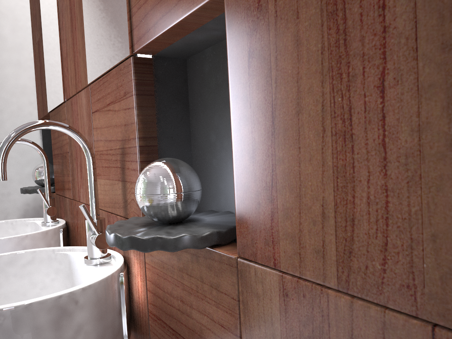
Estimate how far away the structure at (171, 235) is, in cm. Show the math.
Edges: (106, 238), (235, 228)
Physical size ≈ 20.5 cm
Size in the image = √((235 - 106)² + (238 - 228)²) = 129 px
Focal length ≈ 390 px
Distance = focal length · physical size / size in the image = 390 · 20.5 / 129 = 62.0 cm
